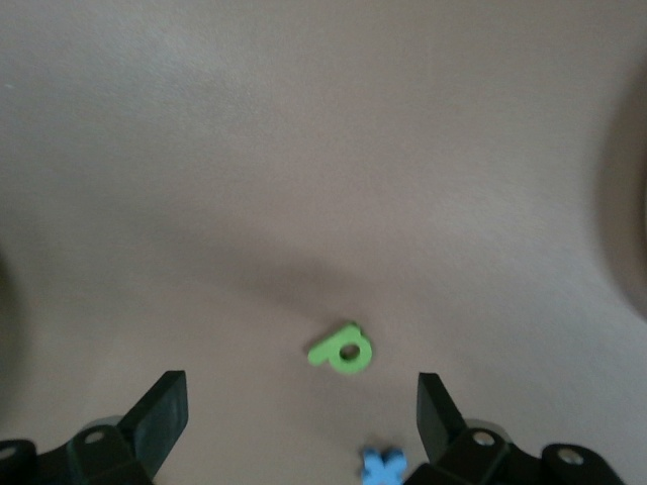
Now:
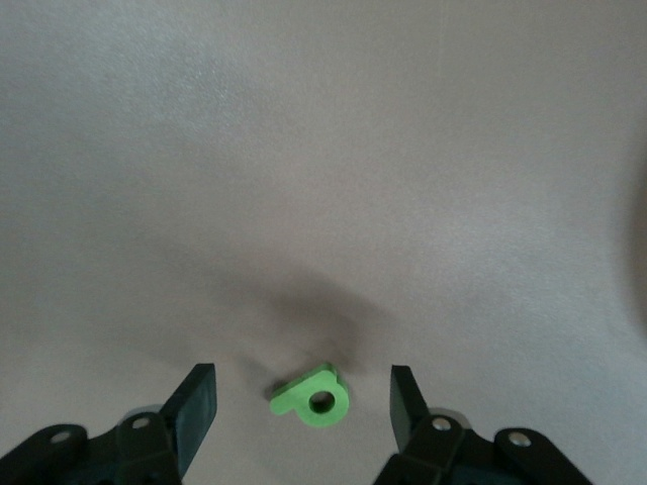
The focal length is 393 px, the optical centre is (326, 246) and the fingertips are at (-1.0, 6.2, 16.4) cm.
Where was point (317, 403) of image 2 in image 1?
[345, 353]
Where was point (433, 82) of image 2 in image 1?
[425, 88]
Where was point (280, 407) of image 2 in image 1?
[316, 358]
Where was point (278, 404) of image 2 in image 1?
[314, 355]
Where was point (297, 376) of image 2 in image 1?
[327, 332]
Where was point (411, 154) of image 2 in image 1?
[411, 147]
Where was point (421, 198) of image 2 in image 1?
[420, 183]
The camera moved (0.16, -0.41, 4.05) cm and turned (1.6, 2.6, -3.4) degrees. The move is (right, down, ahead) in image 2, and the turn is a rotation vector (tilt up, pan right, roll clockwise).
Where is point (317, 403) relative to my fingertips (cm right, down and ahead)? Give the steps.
Match in image 1: (345, 353)
Lens distortion: small
Without the rotation = (345, 353) rotated by (-1.6, -2.6, 3.4) degrees = (320, 365)
Parallax in y = 365 - 403 = -38 px
Pixels from centre = 365 - 246 = 119 px
Depth = (focal length · move down - pixels from centre · move ahead) / parallax = (393 · (-0.41) - 119 · 4.05) / (-38) = (-161.13 - 481.95) / (-38) = -643.08 / (-38) = 16.9 cm
Right of the camera = (x - centre x) · depth / focal length = (317 - 326) · 16.9 / 393 = -0.4 cm
Down from the camera = (y - centre y) · depth / focal length = (403 - 246) · 16.9 / 393 = 6.8 cm
From the fingertips = (right, down, depth) - fingertips = (-0.4, 6.8, 16.9) - (-1.0, 6.2, 16.4) = (0.6, 0.6, 0.5) cm
Between the fingers? yes
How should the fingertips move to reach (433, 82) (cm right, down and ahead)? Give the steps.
Match in image 1: (425, 88)
Lens distortion: small
Without the rotation = (425, 88) rotated by (-1.6, -2.6, 3.4) degrees = (414, 108)
Parallax in y = 108 - 82 = 26 px
Pixels from centre = 108 - 246 = -138 px
Depth = (focal length · move down - pixels from centre · move ahead) / parallax = (393 · (-0.41) - (-138) · 4.05) / 26 = (-161.13 - (-558.9)) / 26 = 397.77 / 26 = 15.3 cm
Right of the camera = (x - centre x) · depth / focal length = (433 - 326) · 15.3 / 393 = 4.2 cm
Down from the camera = (y - centre y) · depth / focal length = (82 - 246) · 15.3 / 393 = -6.4 cm
From the fingertips = (right, down, depth) - fingertips = (4.2, -6.4, 15.3) - (-1.0, 6.2, 16.4) = (5.2, -12.6, -1.1) cm
Between the fingers? no
